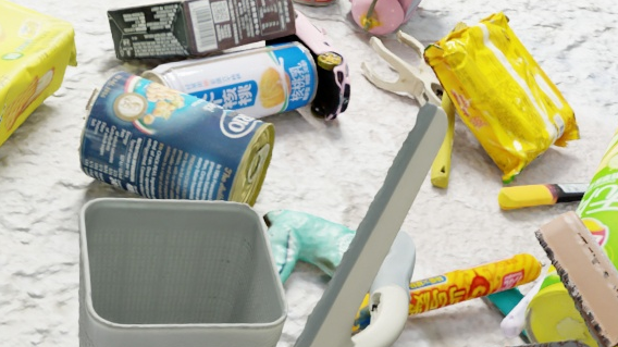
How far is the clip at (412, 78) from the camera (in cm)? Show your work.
Edge pixels: (361, 63), (449, 98)
True size ≈ 8.2 cm
Apparent size = √((449 - 361)² + (98 - 63)²) = 95 px
Focal length ≈ 1000 px
Distance from the camera = focal length × true size / apparent size = 1000 × 8.2 / 95 = 86.3 cm
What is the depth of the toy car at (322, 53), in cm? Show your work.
Edge pixels: (295, 23), (348, 104)
True size ≈ 8.0 cm
Apparent size = √((348 - 295)² + (104 - 23)²) = 97 px
Distance from the camera = focal length × true size / apparent size = 1000 × 8.0 / 97 = 82.5 cm
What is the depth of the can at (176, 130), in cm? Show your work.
Edge pixels: (86, 116), (263, 181)
True size ≈ 12.5 cm
Apparent size = √((263 - 86)² + (181 - 116)²) = 189 px
Distance from the camera = focal length × true size / apparent size = 1000 × 12.5 / 189 = 66.1 cm
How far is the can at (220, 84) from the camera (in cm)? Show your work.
Edge pixels: (151, 78), (309, 51)
True size ≈ 12.2 cm
Apparent size = √((309 - 151)² + (78 - 51)²) = 160 px
Distance from the camera = focal length × true size / apparent size = 1000 × 12.2 / 160 = 76.2 cm
